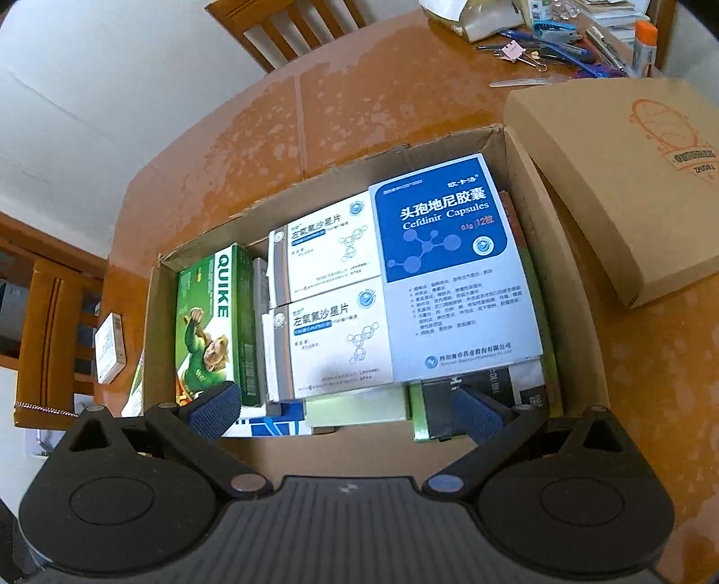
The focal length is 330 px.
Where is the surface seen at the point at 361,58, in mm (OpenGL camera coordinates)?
(20, 365, -389)

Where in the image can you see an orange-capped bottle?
[645, 40]

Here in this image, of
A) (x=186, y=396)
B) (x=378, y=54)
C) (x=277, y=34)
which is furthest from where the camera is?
(x=277, y=34)

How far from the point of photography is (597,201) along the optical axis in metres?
0.17

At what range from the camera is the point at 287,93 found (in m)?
0.43

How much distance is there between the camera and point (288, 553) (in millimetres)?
40

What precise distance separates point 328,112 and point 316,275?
0.28 meters

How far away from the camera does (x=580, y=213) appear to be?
199mm

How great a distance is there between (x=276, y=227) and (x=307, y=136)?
206 millimetres

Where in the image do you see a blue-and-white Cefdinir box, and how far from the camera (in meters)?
(449, 265), 0.157 meters

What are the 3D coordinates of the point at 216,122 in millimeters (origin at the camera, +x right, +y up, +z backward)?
(-239, 338, -508)

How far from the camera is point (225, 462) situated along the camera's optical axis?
0.06 meters

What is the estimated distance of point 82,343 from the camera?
616 mm

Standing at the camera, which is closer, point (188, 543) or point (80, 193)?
point (188, 543)

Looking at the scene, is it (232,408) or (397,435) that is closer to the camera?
(232,408)

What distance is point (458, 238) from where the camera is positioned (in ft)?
0.52

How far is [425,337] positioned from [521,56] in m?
0.37

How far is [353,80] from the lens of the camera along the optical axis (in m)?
0.38

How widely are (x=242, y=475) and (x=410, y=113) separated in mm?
369
